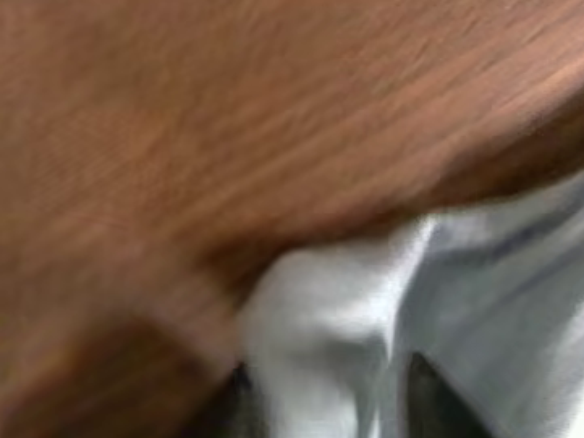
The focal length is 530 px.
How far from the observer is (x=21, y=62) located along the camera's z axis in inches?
3.68

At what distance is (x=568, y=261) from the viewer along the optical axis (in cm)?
10.4

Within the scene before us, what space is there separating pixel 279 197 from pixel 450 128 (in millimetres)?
36

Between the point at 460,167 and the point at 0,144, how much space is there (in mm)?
84

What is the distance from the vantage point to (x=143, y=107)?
9.6 cm

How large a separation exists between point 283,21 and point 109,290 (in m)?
0.060

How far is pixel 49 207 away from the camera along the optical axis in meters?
0.100

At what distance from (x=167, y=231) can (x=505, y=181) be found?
67mm

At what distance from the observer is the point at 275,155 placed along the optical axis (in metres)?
0.099

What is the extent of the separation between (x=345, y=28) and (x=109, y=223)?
0.057 m

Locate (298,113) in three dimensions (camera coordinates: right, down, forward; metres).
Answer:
(0.001, -0.020, 0.097)

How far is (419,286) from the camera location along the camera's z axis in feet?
0.347

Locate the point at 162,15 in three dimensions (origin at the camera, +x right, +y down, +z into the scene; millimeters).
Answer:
(-22, -36, 92)

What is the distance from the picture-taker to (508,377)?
108mm

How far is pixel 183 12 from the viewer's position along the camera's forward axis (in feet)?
0.303

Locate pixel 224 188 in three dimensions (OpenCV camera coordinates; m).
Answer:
(-0.012, -0.006, 0.100)

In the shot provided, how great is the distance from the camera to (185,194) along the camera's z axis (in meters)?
0.100

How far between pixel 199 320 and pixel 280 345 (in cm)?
1.7
